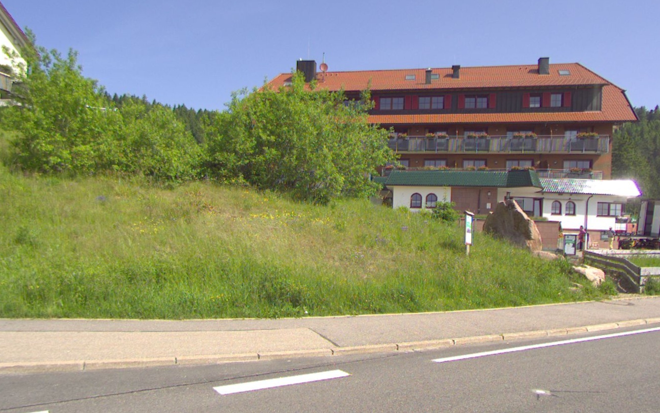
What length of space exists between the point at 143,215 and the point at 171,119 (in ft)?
19.4

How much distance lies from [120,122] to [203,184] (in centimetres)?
358

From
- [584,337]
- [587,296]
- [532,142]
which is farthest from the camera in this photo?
[532,142]

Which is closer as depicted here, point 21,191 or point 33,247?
point 33,247

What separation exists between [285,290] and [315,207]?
26.1ft

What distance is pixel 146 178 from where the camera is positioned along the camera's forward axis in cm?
1689

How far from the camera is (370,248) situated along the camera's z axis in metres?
13.7

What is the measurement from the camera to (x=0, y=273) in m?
8.53

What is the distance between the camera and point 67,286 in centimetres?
810

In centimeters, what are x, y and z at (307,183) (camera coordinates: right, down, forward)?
(-99, -94, 2156)

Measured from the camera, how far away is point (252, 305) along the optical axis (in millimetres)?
8470

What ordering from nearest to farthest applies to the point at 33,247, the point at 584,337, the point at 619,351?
the point at 619,351
the point at 584,337
the point at 33,247

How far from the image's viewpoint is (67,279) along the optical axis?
26.4ft

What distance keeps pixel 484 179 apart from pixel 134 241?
34.1m

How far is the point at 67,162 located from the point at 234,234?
303 inches

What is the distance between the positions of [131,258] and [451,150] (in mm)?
42778

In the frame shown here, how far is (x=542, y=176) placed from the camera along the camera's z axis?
44892 mm

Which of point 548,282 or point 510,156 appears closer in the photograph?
point 548,282

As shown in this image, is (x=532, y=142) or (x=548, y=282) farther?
(x=532, y=142)

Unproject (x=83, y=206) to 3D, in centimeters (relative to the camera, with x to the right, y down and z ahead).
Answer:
(-681, -1, 1340)

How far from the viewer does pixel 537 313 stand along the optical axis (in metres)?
9.47

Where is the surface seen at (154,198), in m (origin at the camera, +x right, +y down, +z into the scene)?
(-5.12, -0.24, 14.30)

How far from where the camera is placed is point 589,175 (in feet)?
149
